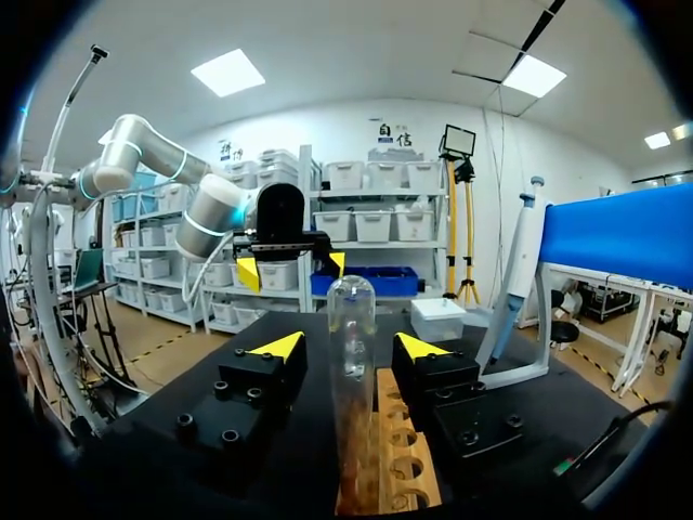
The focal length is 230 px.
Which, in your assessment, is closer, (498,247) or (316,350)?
(316,350)

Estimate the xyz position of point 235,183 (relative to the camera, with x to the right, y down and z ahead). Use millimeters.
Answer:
(-1085, -650, 1880)

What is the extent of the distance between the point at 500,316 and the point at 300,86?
8.566ft

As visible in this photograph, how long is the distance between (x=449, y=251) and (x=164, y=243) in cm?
333.2

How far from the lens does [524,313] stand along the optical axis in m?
2.017

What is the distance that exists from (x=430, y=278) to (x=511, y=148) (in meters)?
1.917

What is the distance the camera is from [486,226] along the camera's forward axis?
2.147m

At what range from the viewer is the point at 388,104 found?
219.8 centimetres

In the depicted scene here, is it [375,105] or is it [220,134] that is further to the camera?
[220,134]

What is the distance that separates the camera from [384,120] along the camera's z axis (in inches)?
87.22

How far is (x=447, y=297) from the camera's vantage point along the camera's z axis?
1.610 meters

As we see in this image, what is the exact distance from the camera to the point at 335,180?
1.775 m

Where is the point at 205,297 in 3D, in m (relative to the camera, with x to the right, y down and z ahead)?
(-1.564, 0.476, 2.057)

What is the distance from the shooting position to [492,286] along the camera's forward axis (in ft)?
7.083

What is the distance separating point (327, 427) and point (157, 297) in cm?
321.6

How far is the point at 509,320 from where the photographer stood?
210mm

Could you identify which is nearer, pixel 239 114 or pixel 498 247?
pixel 498 247
